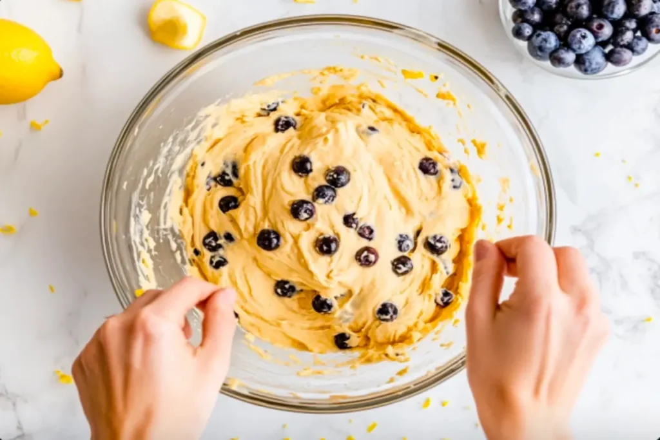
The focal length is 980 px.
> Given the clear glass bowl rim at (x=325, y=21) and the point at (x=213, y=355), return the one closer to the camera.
point at (x=213, y=355)
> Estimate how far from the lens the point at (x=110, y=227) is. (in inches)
24.3
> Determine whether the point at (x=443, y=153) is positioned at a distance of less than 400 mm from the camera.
no
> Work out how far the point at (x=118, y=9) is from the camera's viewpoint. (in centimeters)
64.5
